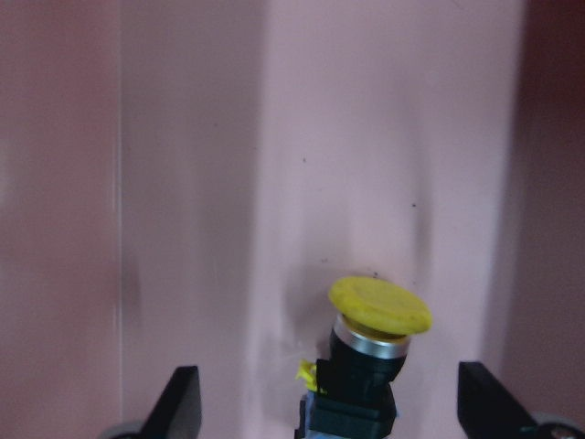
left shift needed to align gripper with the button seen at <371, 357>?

No

